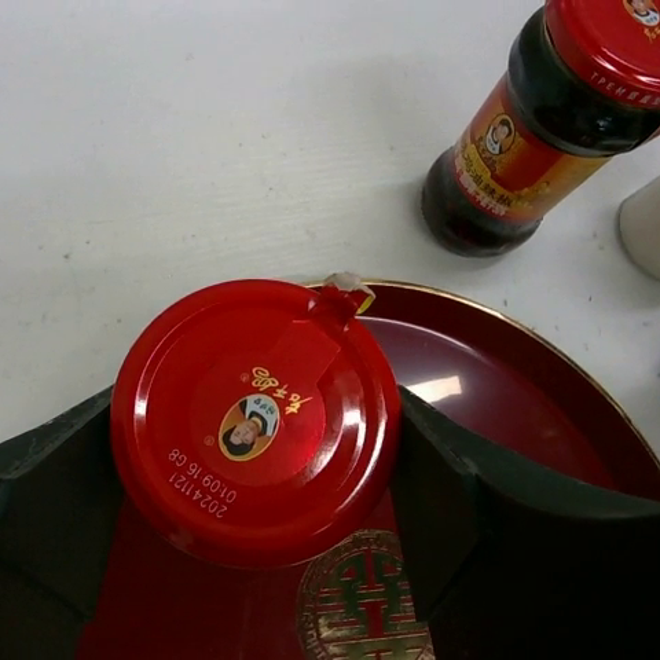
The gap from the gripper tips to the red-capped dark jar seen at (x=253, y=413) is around 0.030 m.
